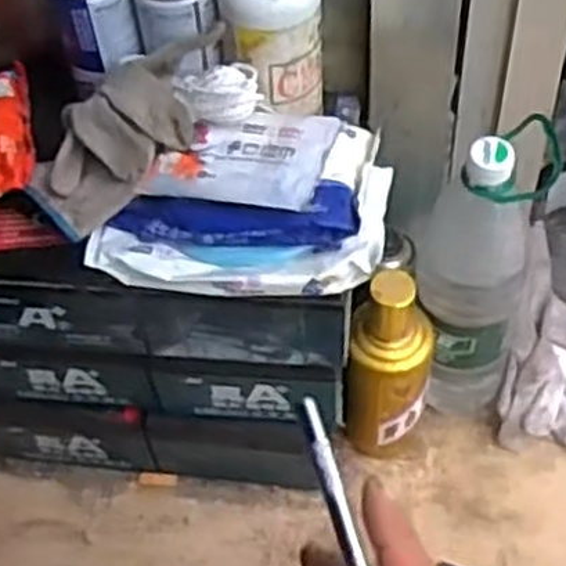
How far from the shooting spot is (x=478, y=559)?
85.2cm

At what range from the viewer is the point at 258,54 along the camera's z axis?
26.35 inches

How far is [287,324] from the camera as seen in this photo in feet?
2.288

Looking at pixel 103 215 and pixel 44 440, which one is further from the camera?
pixel 44 440

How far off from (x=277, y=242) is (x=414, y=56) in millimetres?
190

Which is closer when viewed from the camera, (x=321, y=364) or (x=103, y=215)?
(x=103, y=215)

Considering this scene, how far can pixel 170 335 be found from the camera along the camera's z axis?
731 mm

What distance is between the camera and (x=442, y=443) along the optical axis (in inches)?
35.74

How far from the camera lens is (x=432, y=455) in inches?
35.45

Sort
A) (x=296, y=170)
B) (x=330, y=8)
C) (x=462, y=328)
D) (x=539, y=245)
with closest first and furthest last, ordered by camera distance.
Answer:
(x=296, y=170)
(x=330, y=8)
(x=462, y=328)
(x=539, y=245)

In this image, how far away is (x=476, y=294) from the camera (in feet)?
2.584

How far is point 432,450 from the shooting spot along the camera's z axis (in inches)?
35.59

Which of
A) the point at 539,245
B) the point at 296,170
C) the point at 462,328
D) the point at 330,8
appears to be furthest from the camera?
the point at 539,245

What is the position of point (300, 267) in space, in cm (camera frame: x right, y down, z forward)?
(1.2, -1.0, 65.8)

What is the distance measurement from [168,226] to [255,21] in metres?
0.149

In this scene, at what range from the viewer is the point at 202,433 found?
0.844 metres

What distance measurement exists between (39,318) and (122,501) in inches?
9.25

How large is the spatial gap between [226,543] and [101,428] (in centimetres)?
14.6

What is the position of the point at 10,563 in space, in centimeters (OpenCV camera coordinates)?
(-23.5, 24.1, 86.5)

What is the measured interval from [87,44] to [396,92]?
0.777ft

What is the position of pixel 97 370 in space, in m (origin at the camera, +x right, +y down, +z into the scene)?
(-0.147, 0.069, 0.788)

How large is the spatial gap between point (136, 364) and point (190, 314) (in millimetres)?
98
